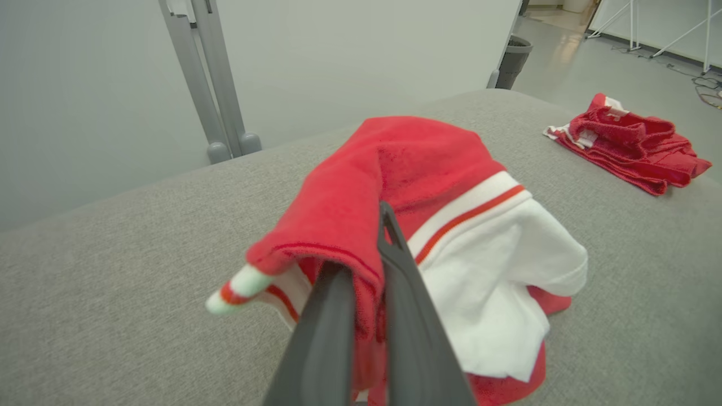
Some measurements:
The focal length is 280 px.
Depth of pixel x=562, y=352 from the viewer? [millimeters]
174 mm.
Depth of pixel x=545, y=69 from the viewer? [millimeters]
2238 mm.
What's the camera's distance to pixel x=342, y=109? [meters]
0.717 m.
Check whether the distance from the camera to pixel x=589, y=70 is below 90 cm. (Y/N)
N.
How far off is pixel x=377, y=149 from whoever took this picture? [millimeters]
111 mm.
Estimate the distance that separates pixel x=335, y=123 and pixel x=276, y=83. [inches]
7.7 in.
